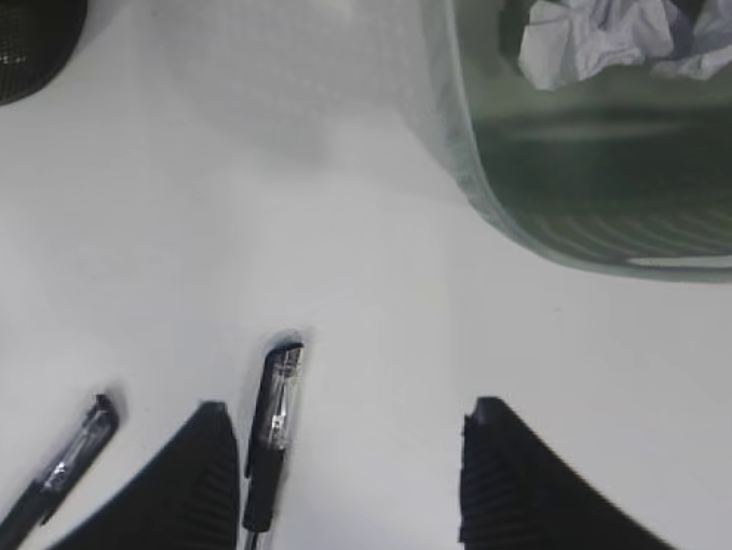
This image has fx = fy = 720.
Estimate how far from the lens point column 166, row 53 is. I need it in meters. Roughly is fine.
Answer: 0.25
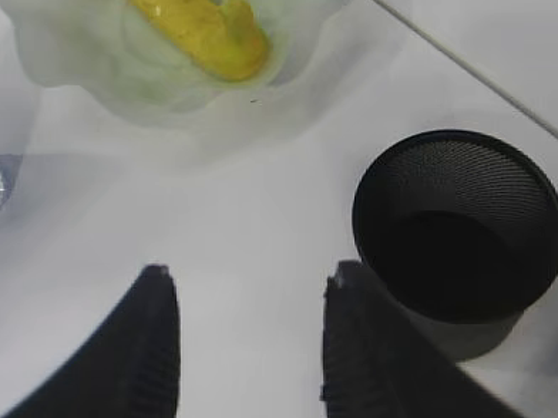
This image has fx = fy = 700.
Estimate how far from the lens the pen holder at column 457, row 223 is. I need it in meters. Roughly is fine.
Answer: 0.36
